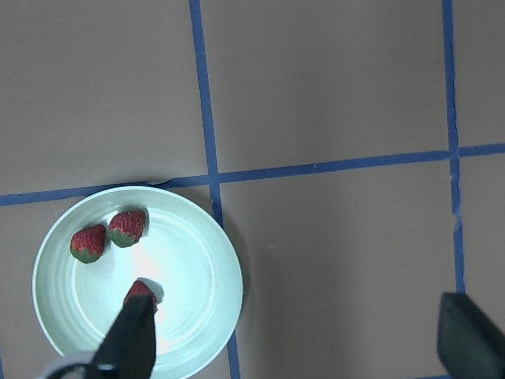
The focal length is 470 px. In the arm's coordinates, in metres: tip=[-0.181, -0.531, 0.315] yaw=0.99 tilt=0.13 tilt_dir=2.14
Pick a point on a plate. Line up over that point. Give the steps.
Plate: at (194, 256)
Going straight down, the gripper lands at: (264, 203)
Gap right in the picture ≈ -0.071 m
Gap up in the picture ≈ -0.051 m
Picture right, in the arm's axes = (cos(yaw), sin(yaw)) = (cos(0.99), sin(0.99)) = (0.549, 0.836)
Picture up, in the arm's axes = (-sin(yaw), cos(yaw)) = (-0.836, 0.549)
Move = gap right × picture right + gap up × picture up = -0.071 × (0.549, 0.836) + (-0.051) × (-0.836, 0.549) = (0.004, -0.087) m
Goal = tip + move = (-0.181, -0.531) + (0.004, -0.087) = (-0.177, -0.618) m
Distance to move = √(0.004² + (-0.087)²) = 0.087 m
Lined up to begin with (within 0.02 m)? 0.087 ≥ 0.02, so no
